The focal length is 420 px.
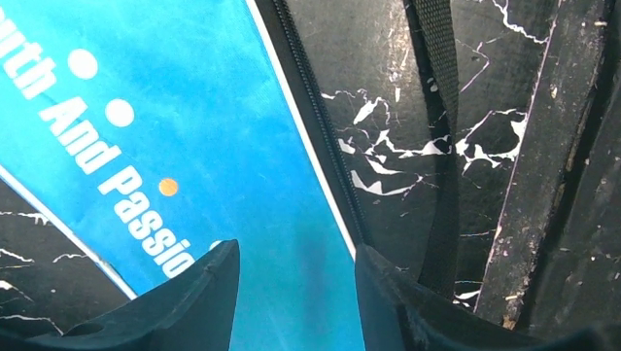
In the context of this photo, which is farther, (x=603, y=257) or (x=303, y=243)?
(x=603, y=257)

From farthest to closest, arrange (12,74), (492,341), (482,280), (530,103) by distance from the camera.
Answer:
(482,280)
(530,103)
(12,74)
(492,341)

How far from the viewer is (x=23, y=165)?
0.600 ft

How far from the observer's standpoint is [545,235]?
0.227 meters

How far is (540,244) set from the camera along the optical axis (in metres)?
0.229

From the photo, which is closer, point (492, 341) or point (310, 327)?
point (492, 341)

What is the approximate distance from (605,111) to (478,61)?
7.2cm

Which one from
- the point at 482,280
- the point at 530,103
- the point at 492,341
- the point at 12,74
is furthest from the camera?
the point at 482,280

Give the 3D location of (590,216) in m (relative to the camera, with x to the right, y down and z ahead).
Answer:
(0.147, 0.022, 0.222)

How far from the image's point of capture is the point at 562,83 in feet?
0.674

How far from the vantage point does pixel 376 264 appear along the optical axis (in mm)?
119

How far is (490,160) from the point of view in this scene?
0.681 feet

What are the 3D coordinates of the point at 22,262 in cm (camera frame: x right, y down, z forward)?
(-15.1, 4.5, 21.4)

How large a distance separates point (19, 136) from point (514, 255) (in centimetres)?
25.1

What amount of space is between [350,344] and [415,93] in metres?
0.126

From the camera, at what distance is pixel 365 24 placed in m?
0.188

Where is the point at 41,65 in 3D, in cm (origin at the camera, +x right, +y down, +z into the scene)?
(-11.2, -4.6, 17.5)

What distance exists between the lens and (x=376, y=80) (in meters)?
0.195

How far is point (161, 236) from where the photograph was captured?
194 mm

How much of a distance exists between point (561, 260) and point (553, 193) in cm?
3.9

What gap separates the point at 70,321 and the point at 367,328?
0.608 feet

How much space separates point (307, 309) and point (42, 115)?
0.148 metres
